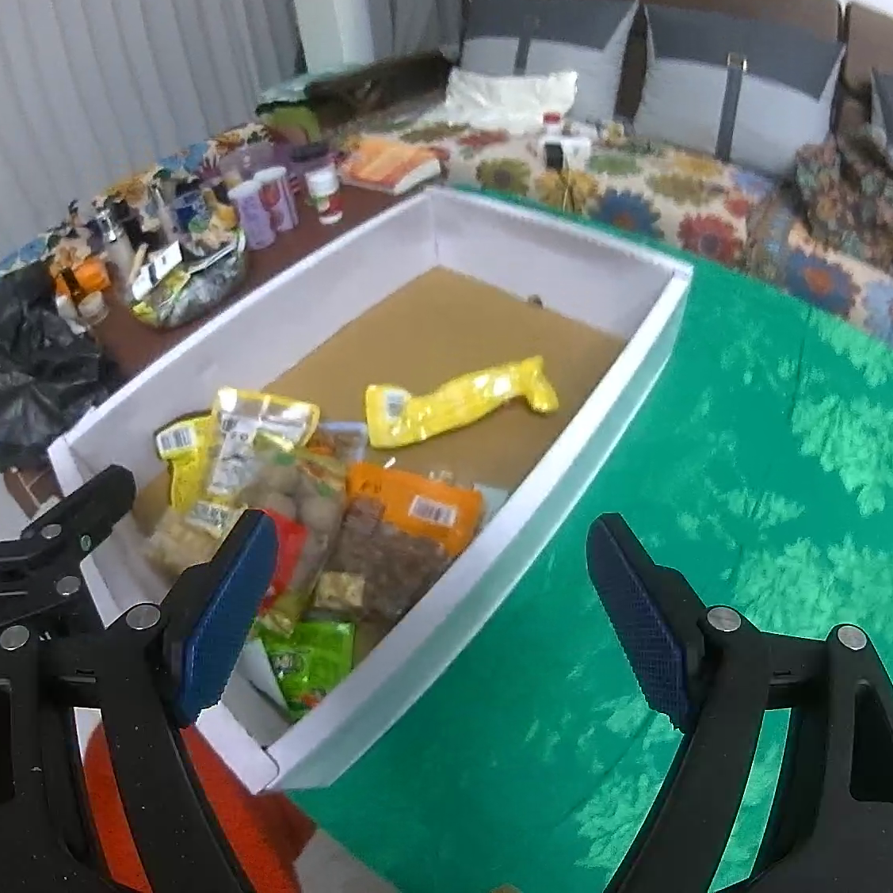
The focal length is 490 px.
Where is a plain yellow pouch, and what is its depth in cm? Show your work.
Position in the image: (400, 418)
Edge pixels: (366, 419), (552, 387)
Apparent size = √((552 − 366)² + (419 − 387)²) = 189 px
True size ≈ 16.4 cm
Depth = focal length × true size / apparent size = 490 × 16.4 / 189 = 42.5 cm
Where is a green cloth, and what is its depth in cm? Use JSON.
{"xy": [818, 483], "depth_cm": 31.3}
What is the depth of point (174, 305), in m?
0.69
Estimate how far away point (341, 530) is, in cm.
33.4
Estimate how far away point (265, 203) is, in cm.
81.4
